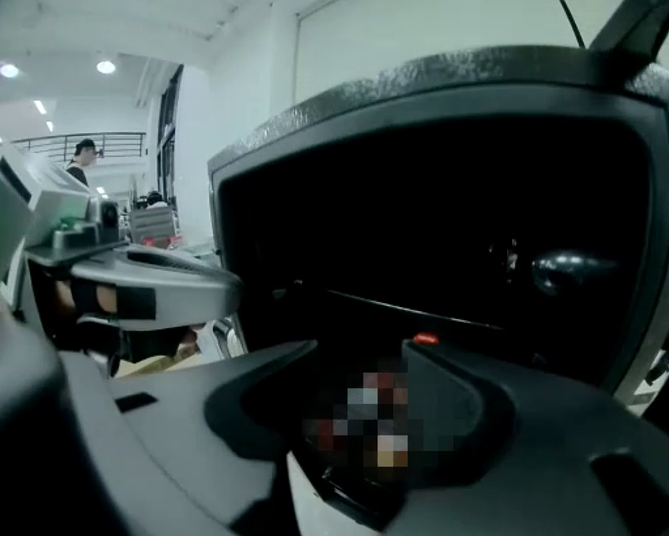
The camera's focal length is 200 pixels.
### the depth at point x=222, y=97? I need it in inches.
~49.9 inches.

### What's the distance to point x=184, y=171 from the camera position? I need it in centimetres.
~203.1 centimetres.

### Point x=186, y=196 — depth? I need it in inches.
~84.0 inches.

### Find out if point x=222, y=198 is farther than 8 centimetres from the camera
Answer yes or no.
Yes.

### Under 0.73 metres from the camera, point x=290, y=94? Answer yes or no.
No.

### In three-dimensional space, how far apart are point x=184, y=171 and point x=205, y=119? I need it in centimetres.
~83.0 centimetres.

